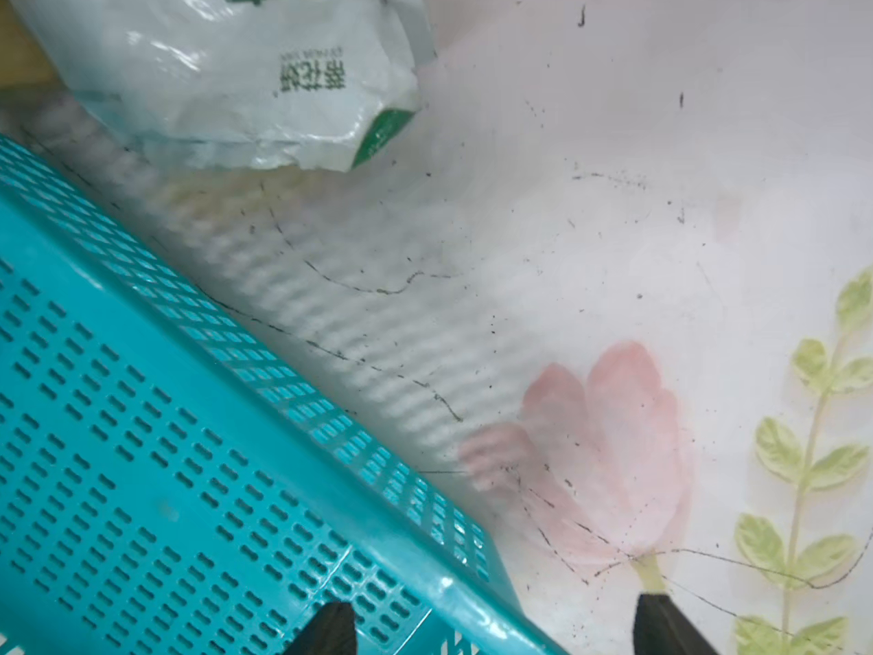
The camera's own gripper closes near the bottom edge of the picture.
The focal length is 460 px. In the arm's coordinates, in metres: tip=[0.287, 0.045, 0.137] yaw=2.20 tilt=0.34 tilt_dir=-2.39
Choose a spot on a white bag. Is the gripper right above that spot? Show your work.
White bag: pixel (234, 62)
Going straight down, the gripper lands at: (505, 440)
Gap right in the image: about -0.085 m
Gap up in the image: about 0.131 m
Image right, in the arm's axes = (cos(yaw), sin(yaw)) = (cos(2.20), sin(2.20)) = (-0.589, 0.808)
Image up, in the arm's axes = (-sin(yaw), cos(yaw)) = (-0.808, -0.589)
Move = gap right * image right + gap up * image up = -0.085 * (-0.589, 0.808) + 0.131 * (-0.808, -0.589) = (-0.056, -0.146) m
Target = tip + move = (0.287, 0.045) + (-0.056, -0.146) = (0.231, -0.101) m
Length of the move = sqrt((-0.056)^2 + (-0.146)^2) = 0.156 m
Lined up (within 0.02 m)? 0.156 >= 0.02, so no
